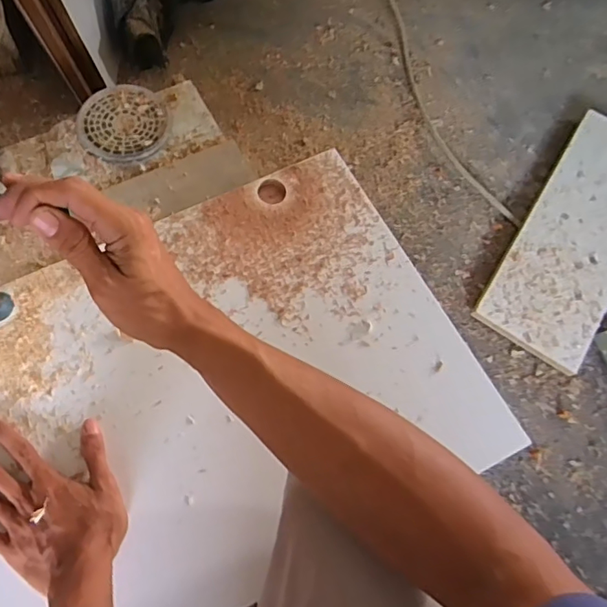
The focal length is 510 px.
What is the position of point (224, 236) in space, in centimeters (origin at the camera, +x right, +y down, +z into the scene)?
(-9.6, -8.0, 58.7)

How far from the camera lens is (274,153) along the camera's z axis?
3.038 feet

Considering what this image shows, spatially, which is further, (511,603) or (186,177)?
(186,177)

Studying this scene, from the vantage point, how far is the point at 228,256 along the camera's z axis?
58.0cm

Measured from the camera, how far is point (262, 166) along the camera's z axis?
91.9 centimetres

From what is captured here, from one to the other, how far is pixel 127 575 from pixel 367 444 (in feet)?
0.933

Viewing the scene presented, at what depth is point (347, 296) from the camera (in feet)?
1.935

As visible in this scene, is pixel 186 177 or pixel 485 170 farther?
pixel 485 170

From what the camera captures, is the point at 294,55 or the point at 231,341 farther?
the point at 294,55

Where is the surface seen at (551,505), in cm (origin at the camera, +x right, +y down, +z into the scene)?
(33.5, 28.0, 81.9)

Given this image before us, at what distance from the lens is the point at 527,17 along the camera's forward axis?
3.752 feet

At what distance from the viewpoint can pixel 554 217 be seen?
0.939 m

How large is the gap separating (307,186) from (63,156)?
1.023ft

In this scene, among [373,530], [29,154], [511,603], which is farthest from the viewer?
[29,154]

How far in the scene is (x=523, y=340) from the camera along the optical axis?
34.01 inches

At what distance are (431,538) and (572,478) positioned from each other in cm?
60.5

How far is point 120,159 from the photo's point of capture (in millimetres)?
607

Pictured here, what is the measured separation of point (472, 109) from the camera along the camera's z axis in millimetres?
1039

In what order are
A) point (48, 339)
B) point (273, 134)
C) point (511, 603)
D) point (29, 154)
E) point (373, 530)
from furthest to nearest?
point (273, 134)
point (29, 154)
point (48, 339)
point (373, 530)
point (511, 603)

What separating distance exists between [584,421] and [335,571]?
61.4cm

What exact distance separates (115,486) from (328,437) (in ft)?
0.823

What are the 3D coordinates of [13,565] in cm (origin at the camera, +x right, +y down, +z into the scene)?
(-26.3, 23.5, 43.4)

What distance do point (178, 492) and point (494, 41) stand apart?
108.6cm
